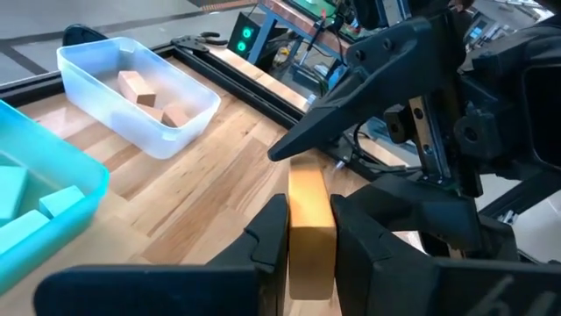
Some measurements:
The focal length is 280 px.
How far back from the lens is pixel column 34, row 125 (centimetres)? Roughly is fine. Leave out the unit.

27

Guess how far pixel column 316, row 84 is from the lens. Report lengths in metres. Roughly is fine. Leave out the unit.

2.12

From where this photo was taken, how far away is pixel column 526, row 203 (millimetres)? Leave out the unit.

516

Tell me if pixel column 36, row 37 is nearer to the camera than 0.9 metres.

No

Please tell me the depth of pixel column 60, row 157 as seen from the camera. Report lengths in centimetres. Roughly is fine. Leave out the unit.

28

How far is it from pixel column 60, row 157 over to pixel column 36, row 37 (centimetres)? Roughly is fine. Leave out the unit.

205

